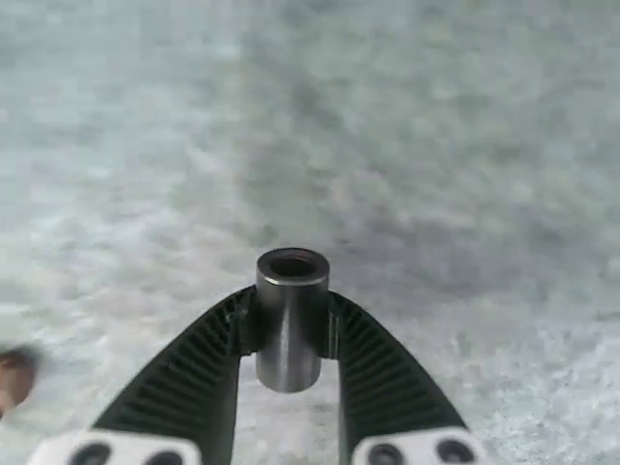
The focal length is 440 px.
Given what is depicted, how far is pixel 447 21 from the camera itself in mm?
102

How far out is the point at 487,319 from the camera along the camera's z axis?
0.470 ft

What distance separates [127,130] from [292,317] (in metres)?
0.07

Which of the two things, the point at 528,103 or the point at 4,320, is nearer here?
the point at 528,103

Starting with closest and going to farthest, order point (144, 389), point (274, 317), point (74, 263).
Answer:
point (144, 389) < point (274, 317) < point (74, 263)

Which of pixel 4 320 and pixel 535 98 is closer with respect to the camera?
pixel 535 98

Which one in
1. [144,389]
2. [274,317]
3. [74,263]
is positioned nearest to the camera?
[144,389]

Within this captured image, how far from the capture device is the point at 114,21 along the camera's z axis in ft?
0.35

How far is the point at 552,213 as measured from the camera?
0.409 ft

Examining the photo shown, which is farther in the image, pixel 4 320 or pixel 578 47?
pixel 4 320

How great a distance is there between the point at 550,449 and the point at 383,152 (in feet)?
0.47

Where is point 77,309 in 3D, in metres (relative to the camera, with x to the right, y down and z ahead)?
(-0.081, 0.025, 0.146)

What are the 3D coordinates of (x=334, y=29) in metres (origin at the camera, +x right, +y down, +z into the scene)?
(0.004, -0.048, 0.104)

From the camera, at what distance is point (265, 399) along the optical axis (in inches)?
6.35

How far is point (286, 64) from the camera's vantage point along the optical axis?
0.11m

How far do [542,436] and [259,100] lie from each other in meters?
0.16

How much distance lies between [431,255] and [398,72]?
5.4 centimetres

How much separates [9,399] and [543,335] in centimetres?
18.5

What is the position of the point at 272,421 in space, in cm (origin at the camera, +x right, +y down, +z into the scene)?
(-1.8, 7.2, 16.6)

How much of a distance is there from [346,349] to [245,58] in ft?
0.24

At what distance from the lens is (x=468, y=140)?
0.12 meters

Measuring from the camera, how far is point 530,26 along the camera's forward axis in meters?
0.10

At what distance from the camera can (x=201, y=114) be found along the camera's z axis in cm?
11.5
